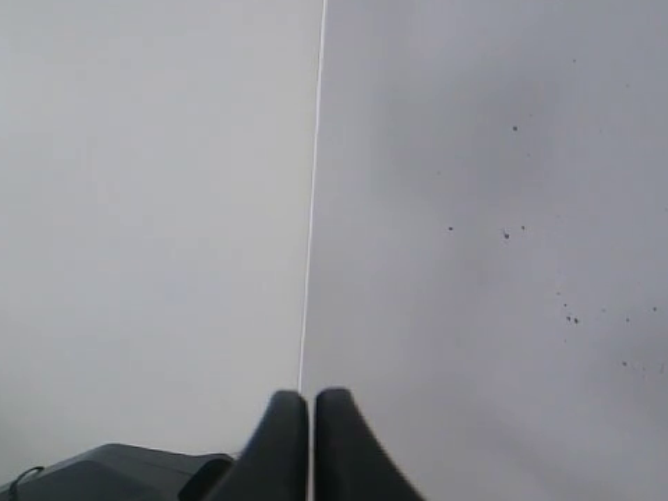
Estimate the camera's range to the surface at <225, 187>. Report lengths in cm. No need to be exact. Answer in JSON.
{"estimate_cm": 112}

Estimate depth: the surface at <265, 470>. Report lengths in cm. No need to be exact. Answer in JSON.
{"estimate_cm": 9}

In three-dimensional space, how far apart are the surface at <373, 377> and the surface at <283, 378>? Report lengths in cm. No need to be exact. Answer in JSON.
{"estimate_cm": 19}

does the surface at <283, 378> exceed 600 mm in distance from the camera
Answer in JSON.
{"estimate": true}

